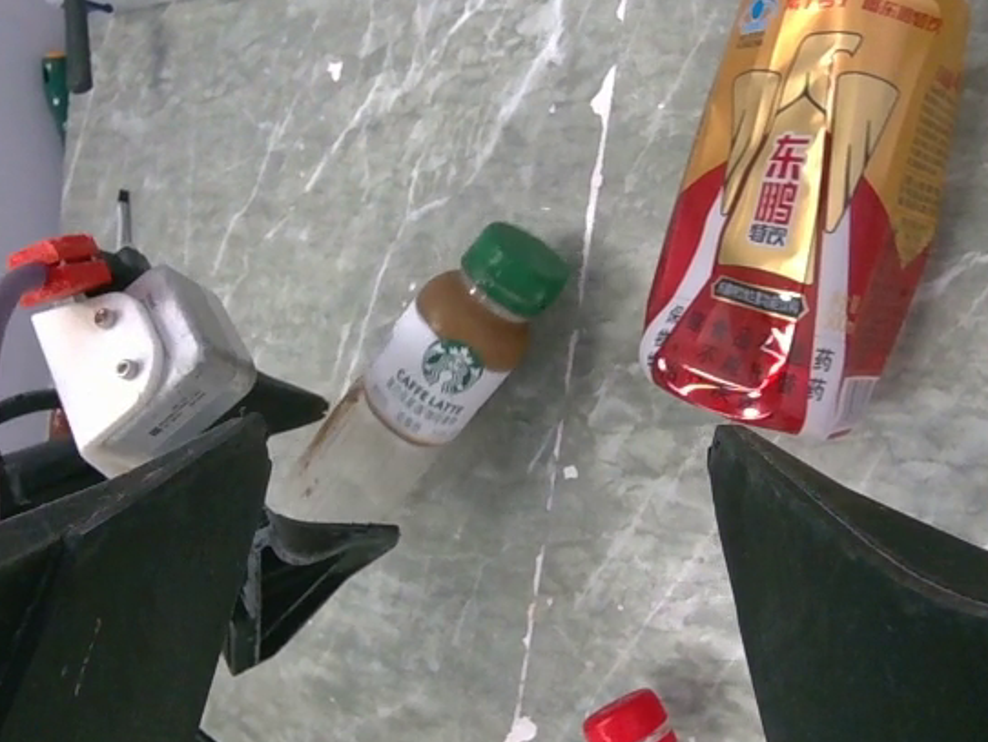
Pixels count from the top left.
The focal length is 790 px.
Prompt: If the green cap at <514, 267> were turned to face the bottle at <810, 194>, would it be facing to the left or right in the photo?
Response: right

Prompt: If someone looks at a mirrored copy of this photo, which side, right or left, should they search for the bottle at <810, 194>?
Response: left

